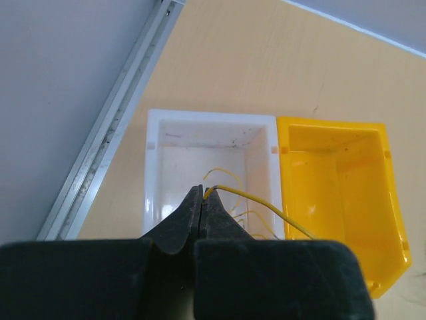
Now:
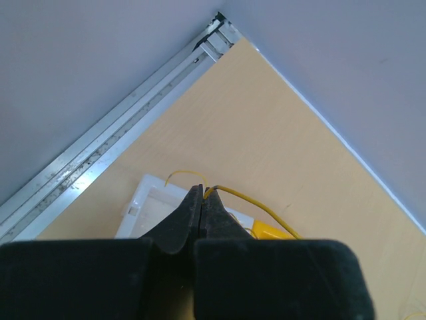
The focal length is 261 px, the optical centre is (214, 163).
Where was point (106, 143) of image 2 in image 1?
[115, 119]
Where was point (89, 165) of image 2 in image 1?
[108, 142]
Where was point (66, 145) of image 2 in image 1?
[80, 132]
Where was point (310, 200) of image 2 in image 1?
[337, 95]
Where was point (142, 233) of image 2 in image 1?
[177, 181]
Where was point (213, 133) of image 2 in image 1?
[209, 68]
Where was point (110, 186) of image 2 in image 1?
[132, 150]
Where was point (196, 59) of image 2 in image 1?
[167, 12]
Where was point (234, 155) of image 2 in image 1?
[238, 81]
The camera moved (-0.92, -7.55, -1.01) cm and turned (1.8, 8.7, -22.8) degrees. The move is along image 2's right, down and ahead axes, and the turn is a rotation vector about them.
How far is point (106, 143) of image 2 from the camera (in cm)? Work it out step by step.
Match in image 1: (115, 119)
Lens distortion: small
Without the rotation = (115, 119) rotated by (-1.8, -8.7, 22.8) degrees = (94, 80)
Shift in y = 80 − 143 = -63 px
Pixels from centre = 80 − 163 = -83 px
Depth = (focal length × move down − pixels from centre × move ahead) ÷ shift = (261 × (-7.55) − (-83) × (-1.01)) ÷ (-63) = (-1970.55 − 83.83) ÷ (-63) = -2054.38 ÷ (-63) = 32.6 cm
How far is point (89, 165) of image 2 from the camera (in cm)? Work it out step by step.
Match in image 1: (108, 142)
Lens distortion: small
Without the rotation = (108, 142) rotated by (-1.8, -8.7, 22.8) degrees = (77, 99)
Shift in y = 99 − 165 = -66 px
Pixels from centre = 99 − 163 = -64 px
Depth = (focal length × move down − pixels from centre × move ahead) ÷ shift = (261 × (-7.55) − (-64) × (-1.01)) ÷ (-66) = (-1970.55 − 64.64) ÷ (-66) = -2035.19 ÷ (-66) = 30.8 cm
